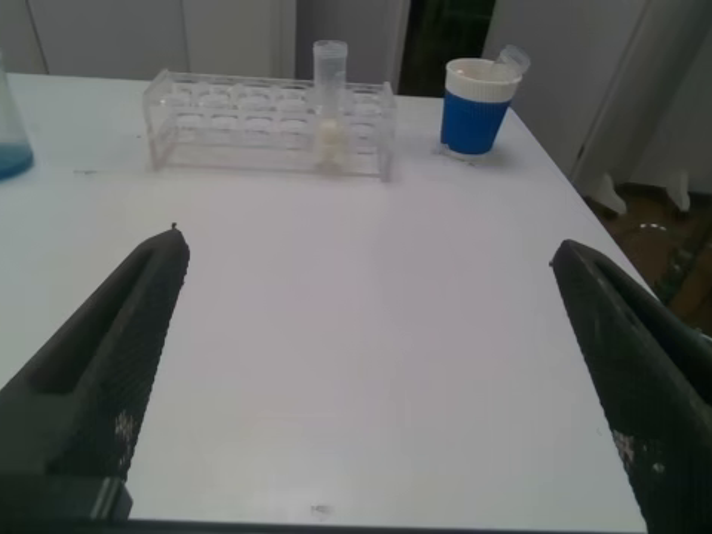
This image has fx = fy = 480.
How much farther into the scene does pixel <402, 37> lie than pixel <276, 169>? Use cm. 69.3 centimeters
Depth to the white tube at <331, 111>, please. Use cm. 47.3 centimeters
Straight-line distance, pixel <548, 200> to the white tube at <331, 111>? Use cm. 23.3 centimeters
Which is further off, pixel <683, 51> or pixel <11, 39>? pixel <683, 51>
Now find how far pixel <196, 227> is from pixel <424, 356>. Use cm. 21.9 centimeters
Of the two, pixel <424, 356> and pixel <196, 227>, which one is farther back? pixel <196, 227>
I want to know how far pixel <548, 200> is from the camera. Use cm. 49.2 centimeters
